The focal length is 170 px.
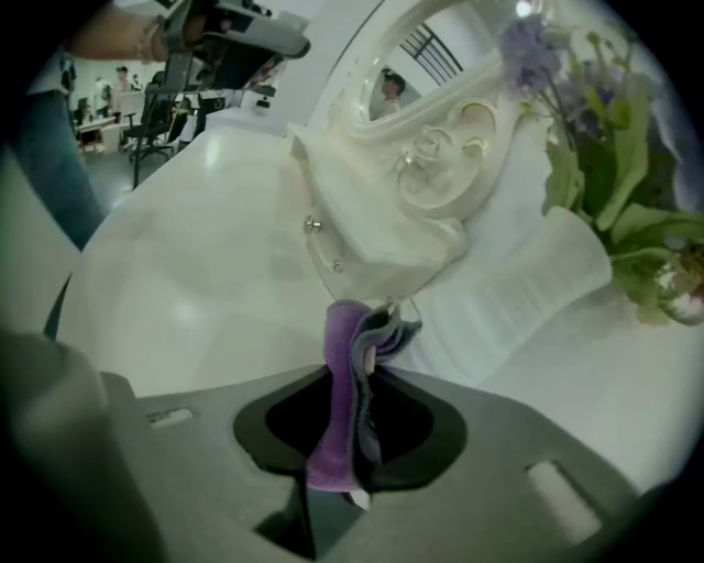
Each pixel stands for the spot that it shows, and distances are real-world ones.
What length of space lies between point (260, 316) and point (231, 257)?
0.262 feet

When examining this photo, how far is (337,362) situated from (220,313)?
4.61 inches

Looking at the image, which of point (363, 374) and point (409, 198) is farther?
point (409, 198)

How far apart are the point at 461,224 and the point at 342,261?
15.2cm

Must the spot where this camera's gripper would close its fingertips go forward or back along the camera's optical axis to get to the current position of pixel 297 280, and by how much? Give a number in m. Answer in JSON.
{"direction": "forward", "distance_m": 0.086}

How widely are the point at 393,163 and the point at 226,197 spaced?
289 mm

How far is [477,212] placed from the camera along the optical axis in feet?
0.530

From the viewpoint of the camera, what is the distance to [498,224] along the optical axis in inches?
5.73

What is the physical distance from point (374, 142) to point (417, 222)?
217mm

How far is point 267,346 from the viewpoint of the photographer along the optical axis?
13.3 centimetres

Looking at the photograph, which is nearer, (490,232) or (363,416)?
(363,416)

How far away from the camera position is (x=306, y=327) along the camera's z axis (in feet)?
0.535

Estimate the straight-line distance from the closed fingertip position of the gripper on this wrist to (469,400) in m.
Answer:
0.077

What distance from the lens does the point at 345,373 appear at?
0.299 ft

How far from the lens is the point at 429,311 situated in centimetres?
12.9

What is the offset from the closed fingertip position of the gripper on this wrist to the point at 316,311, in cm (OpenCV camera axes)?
(-3.4, -2.0, 7.2)

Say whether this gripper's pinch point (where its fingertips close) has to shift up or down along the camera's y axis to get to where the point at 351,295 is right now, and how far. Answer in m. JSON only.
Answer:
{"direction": "up", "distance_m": 0.038}

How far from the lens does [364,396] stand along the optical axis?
88 millimetres

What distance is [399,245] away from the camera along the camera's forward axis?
170 mm

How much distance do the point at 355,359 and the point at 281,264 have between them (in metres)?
0.152

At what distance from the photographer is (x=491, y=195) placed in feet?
0.479

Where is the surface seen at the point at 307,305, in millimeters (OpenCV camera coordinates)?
(-51, 26, 179)

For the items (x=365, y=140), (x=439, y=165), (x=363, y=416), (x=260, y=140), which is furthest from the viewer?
(x=260, y=140)

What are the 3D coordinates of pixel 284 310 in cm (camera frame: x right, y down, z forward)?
(-7.1, 3.0, 16.2)

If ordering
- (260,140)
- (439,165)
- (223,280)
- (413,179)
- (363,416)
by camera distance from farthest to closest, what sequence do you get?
(260,140) → (413,179) → (439,165) → (223,280) → (363,416)

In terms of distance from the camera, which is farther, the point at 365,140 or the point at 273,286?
the point at 365,140

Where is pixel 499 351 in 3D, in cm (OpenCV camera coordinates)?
(10.3, 4.9, 9.0)
